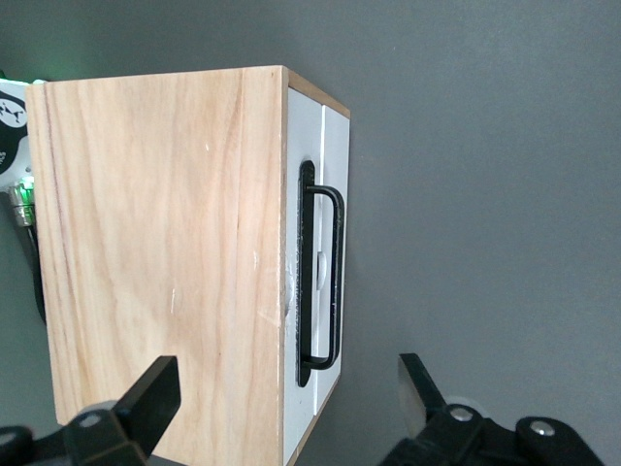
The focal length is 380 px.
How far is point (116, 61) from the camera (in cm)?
55.8
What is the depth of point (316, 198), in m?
0.33
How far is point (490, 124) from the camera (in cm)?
41.1
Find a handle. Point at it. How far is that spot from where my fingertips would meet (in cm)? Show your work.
Where the fingertips would meet: at (289, 379), depth ≈ 16.4 cm
Handle: at (307, 361), depth ≈ 34.5 cm
Ahead = object depth − fingertip depth = 34.5 − 16.4 = 18.1 cm
Right of the fingertips ≈ 0.4 cm
Down from the fingertips ≈ 5.2 cm
Total distance = √(ahead² + right² + down²) = √(18.1² + 0.4² + 5.2²) = 18.8 cm
